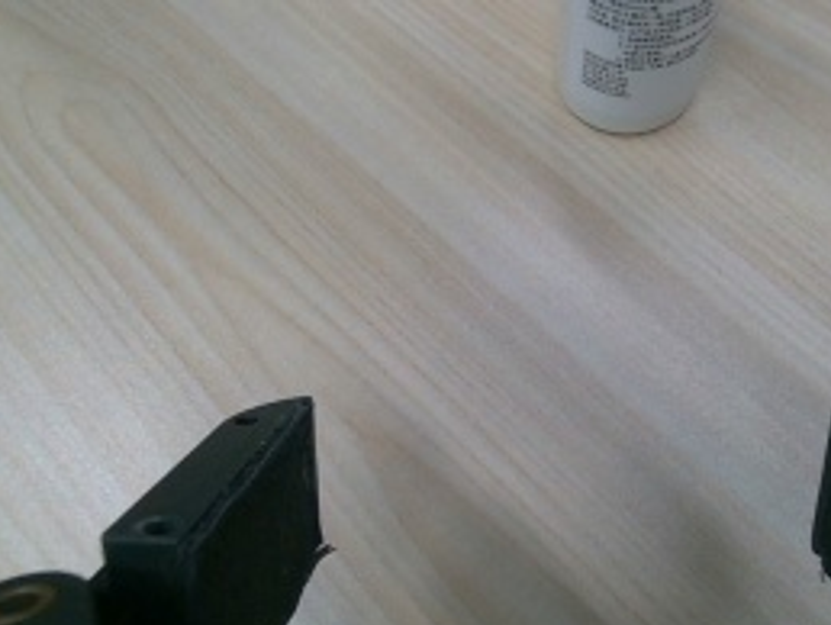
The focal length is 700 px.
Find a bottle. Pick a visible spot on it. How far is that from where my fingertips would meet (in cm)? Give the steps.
Where the fingertips would meet: at (553, 427), depth ~ 11.2 cm
Bottle: at (639, 59), depth ~ 12.9 cm
Forward = object depth - fingertip depth = 12.9 - 11.2 = 1.7 cm
Right of the fingertips ~ 1.7 cm
Down from the fingertips ~ -6.7 cm
Total distance = sqrt(forward**2 + right**2 + down**2) = sqrt(1.7**2 + 1.7**2 + (-6.7)**2) = 7.1 cm
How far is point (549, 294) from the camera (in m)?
0.140
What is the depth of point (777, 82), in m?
0.154
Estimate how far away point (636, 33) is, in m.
0.124
